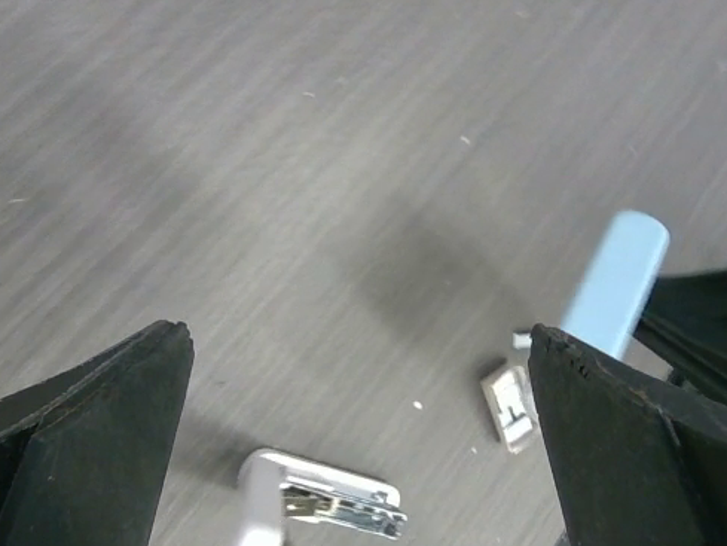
**How much distance separates the camera from the spot at pixel (27, 39)?
(A) 10.1 inches
(B) 18.2 inches
(C) 32.7 inches
(D) 58.8 inches**
A

**How far do you reckon the spot at pixel (0, 487) is from the spot at pixel (231, 92)?
(A) 10.2 inches
(B) 6.2 inches
(C) 2.3 inches
(D) 3.8 inches**
A

**For this image, determine the depth of the spot at pixel (451, 60).
(A) 14.2 inches
(B) 29.2 inches
(C) 60.0 inches**
A

**please estimate depth for the spot at pixel (98, 73)
(A) 6.5 inches
(B) 10.7 inches**
B

**What is the distance between the camera and the spot at pixel (0, 487)?
(A) 2.9 inches
(B) 1.6 inches
(C) 0.5 inches
(D) 0.9 inches**
A

**What is the distance between the camera and the spot at pixel (259, 341)?
(A) 8.0 inches
(B) 12.8 inches
(C) 20.7 inches
(D) 33.4 inches**
B

**Camera-to-spot at pixel (231, 92) range?
(A) 21.4 inches
(B) 6.6 inches
(C) 11.9 inches**
C

**What's the z-distance of the spot at pixel (339, 482) from the camera?
(A) 3.8 inches
(B) 7.2 inches
(C) 13.7 inches
(D) 25.9 inches**
C

